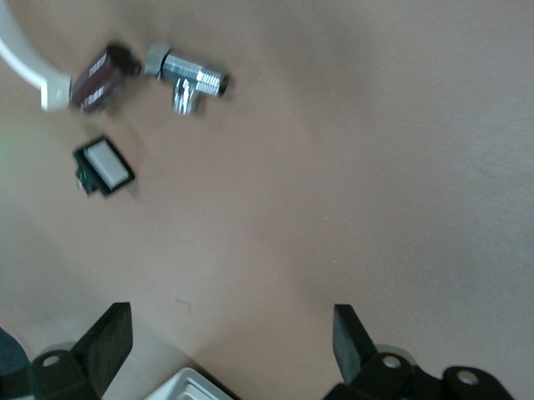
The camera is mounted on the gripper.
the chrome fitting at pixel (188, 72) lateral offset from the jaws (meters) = 0.035 left
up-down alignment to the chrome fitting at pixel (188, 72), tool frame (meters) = 0.139 up
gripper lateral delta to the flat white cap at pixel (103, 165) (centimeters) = 12.6 left
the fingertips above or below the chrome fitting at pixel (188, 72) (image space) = below
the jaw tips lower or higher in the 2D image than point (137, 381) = higher
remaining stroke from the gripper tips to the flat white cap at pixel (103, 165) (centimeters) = 15.1
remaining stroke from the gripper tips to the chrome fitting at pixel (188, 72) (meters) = 0.083
